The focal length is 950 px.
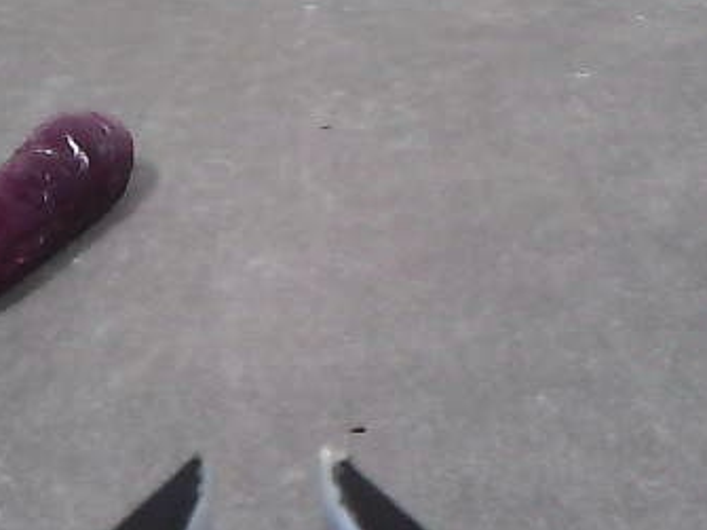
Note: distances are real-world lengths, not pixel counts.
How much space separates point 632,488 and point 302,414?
0.345ft

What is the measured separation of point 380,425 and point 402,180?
0.592ft

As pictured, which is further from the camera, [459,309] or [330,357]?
[459,309]

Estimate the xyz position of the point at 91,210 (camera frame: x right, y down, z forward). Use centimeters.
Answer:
(-11.1, -2.4, 39.8)

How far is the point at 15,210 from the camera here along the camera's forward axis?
14.13 inches

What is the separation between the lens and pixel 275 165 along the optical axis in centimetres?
47.3

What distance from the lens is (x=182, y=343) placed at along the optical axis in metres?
0.345

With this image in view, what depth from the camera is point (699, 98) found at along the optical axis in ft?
1.897

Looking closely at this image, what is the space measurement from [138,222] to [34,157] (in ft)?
0.186

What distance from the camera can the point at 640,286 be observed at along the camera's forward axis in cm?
39.9

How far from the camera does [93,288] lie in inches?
14.56

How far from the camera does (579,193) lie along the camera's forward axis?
1.532 ft

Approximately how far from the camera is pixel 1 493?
27.5cm

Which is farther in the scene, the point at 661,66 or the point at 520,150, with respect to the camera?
the point at 661,66

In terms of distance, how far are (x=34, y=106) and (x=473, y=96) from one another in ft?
0.820

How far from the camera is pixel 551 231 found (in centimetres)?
43.3

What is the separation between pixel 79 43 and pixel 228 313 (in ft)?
1.044

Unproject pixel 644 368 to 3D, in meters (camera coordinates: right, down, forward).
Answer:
(0.104, 0.037, 0.352)

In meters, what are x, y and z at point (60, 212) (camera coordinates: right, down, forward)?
(-0.118, -0.021, 0.376)

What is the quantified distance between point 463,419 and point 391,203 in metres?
0.151

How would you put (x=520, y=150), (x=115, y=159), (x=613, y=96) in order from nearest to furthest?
(x=115, y=159) < (x=520, y=150) < (x=613, y=96)

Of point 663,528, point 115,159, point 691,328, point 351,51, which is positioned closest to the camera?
point 663,528
